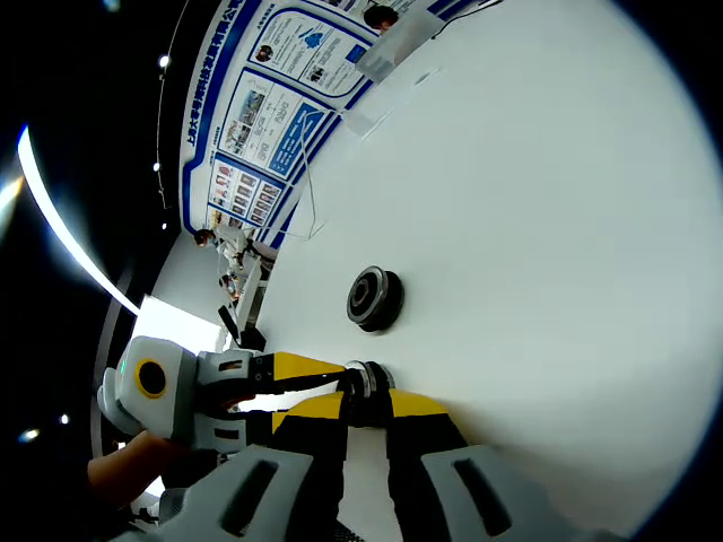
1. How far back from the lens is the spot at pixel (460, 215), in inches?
About 5.4 inches
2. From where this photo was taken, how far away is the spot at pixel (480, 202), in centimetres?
About 12.5 centimetres
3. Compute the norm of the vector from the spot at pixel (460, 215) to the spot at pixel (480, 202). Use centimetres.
About 1.6 centimetres
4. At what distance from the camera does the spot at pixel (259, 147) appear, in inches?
About 85.7 inches
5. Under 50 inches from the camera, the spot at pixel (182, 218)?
No
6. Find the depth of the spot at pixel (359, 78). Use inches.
About 59.7 inches
